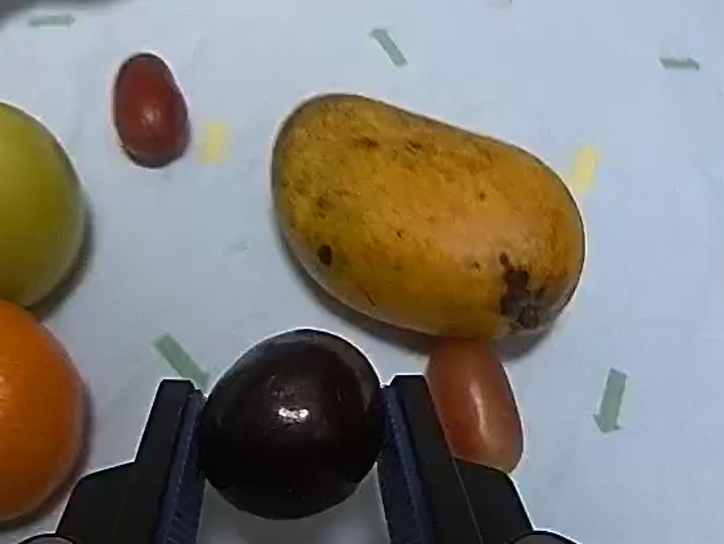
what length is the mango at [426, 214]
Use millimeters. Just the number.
69

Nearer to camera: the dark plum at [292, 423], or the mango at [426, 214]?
dark plum

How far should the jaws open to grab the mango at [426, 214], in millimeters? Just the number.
45

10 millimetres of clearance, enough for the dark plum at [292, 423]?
nope

